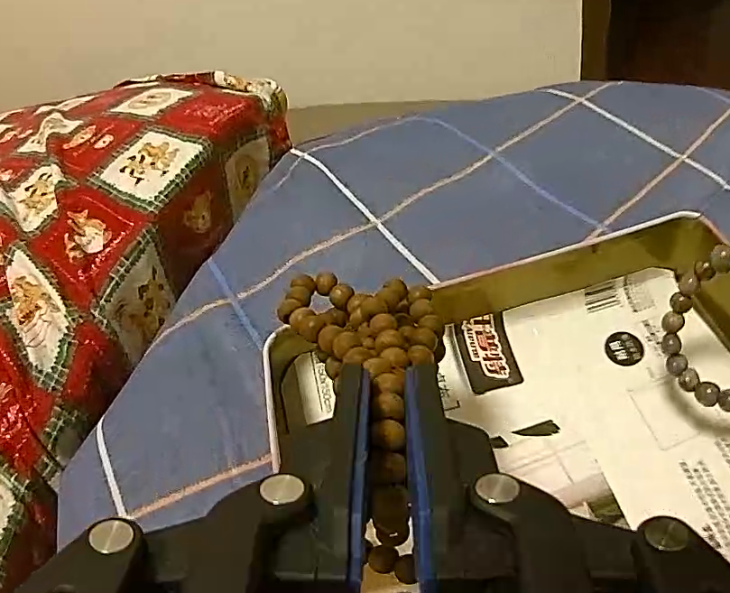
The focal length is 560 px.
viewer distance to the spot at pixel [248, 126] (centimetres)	49.9
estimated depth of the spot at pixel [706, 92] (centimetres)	34.5
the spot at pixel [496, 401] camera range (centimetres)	22.6
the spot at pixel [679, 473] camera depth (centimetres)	18.4
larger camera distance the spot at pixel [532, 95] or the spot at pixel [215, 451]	spot at pixel [532, 95]
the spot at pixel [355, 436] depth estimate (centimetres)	9.6
